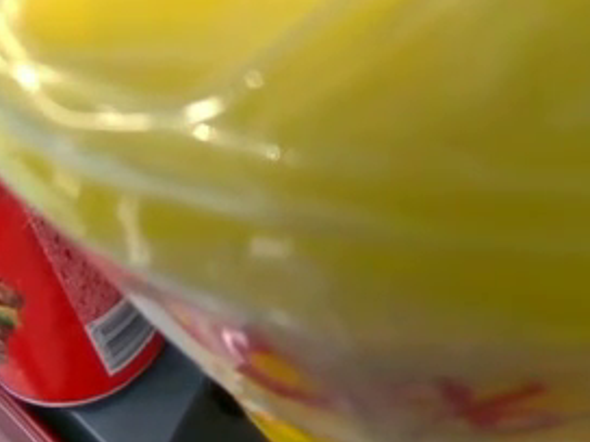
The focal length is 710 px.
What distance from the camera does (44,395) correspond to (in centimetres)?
24.7

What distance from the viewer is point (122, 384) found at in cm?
25.9

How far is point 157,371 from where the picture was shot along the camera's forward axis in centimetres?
27.2

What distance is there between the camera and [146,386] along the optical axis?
0.881 ft

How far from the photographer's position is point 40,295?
21.1 cm
